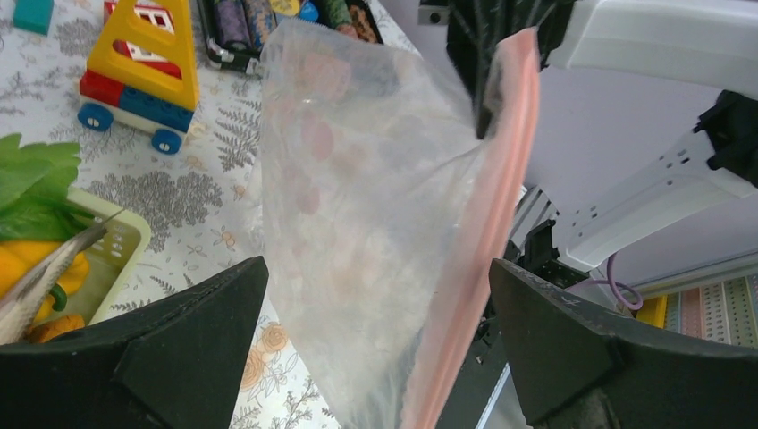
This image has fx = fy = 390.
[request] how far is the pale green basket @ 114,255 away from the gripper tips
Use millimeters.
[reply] approx 287 millimeters
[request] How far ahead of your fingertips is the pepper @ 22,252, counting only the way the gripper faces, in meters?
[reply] Estimated 0.062 meters.
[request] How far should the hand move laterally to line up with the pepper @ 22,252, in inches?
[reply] It comes to 9.2 inches to the left.
